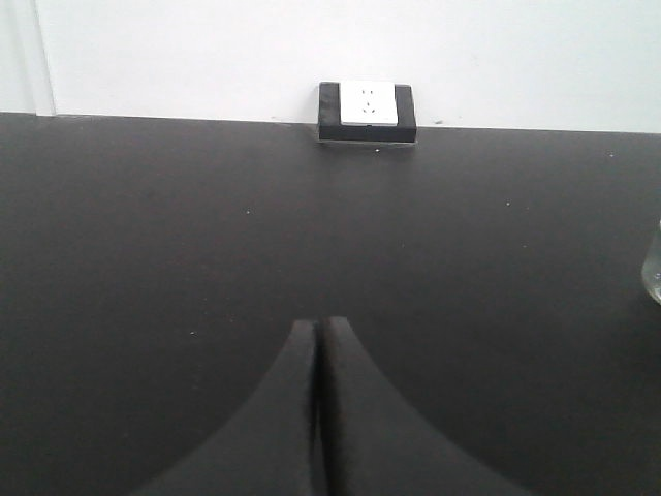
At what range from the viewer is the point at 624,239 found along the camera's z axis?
1.687 ft

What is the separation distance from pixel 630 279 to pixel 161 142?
0.586 meters

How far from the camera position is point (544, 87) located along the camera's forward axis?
825 mm

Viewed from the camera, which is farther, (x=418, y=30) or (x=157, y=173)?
(x=418, y=30)

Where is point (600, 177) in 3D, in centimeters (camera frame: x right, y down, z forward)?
(37.1, -6.2, 67.1)

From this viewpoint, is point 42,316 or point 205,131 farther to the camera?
point 205,131

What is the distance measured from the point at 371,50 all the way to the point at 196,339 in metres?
0.584

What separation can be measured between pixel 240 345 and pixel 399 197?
0.301 metres

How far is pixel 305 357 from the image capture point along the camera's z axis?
95 millimetres

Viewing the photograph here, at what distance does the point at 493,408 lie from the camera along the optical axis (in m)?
0.310

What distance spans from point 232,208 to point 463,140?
1.374 ft

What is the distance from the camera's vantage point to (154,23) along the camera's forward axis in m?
0.757

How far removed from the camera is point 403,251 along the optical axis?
1.556ft

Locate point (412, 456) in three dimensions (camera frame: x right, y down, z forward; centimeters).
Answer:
(1.2, 3.0, 6.6)

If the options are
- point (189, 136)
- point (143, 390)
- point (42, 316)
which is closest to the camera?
point (143, 390)

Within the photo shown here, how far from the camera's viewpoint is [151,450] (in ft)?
0.899

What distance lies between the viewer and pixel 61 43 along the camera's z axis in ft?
2.507
